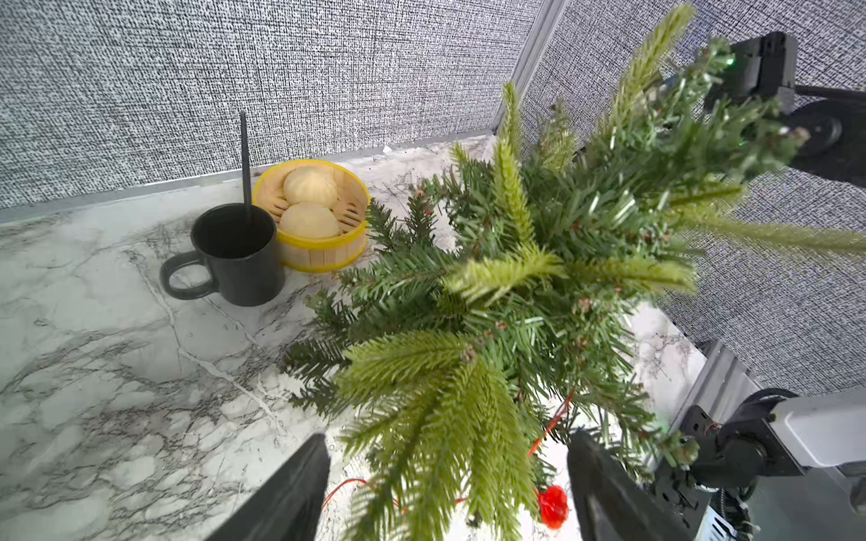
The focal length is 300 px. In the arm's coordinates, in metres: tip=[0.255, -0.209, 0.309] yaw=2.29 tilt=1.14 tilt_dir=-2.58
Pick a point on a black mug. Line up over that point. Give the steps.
Black mug: at (232, 235)
Spot straight below the gripper: (417, 462)
Offset right in the image ~ -0.192 m
Offset up in the image ~ 0.240 m
Image right, in the arm's axes = (cos(yaw), sin(yaw)) = (cos(2.29), sin(2.29)) = (-0.659, 0.752)
Image up, in the arm's axes = (-sin(yaw), cos(yaw)) = (-0.752, -0.659)
Move = offset right * image right + offset up * image up = -0.192 * (-0.659, 0.752) + 0.240 * (-0.752, -0.659) = (-0.054, -0.303) m
New position = tip + move = (0.255, -0.209) + (-0.054, -0.303) = (0.201, -0.512) m
Length of the move = sqrt((-0.054)**2 + (-0.303)**2) = 0.308 m
Lined up before moving (within 0.02 m)? 0.308 >= 0.02, so no
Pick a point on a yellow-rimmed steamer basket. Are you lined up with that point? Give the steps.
Yellow-rimmed steamer basket: at (308, 254)
Spot straight below the gripper: (417, 462)
Offset right in the image ~ -0.109 m
Offset up in the image ~ 0.252 m
Image right, in the arm's axes = (cos(yaw), sin(yaw)) = (cos(2.29), sin(2.29)) = (-0.659, 0.752)
Image up, in the arm's axes = (-sin(yaw), cos(yaw)) = (-0.752, -0.659)
Move = offset right * image right + offset up * image up = -0.109 * (-0.659, 0.752) + 0.252 * (-0.752, -0.659) = (-0.118, -0.248) m
New position = tip + move = (0.255, -0.209) + (-0.118, -0.248) = (0.137, -0.457) m
Length of the move = sqrt((-0.118)**2 + (-0.248)**2) = 0.275 m
Lined up (within 0.02 m)? 0.275 >= 0.02, so no
